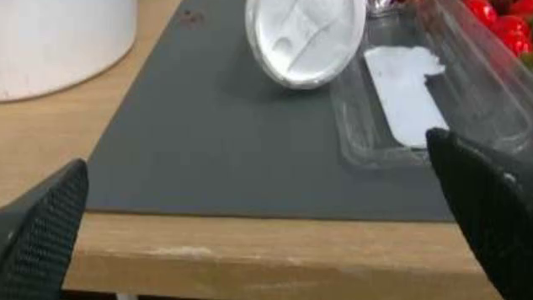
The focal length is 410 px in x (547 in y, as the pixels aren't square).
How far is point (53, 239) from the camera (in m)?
0.10
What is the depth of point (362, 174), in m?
0.24
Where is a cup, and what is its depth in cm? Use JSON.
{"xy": [306, 10], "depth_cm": 29.4}
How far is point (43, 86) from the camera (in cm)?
36.1
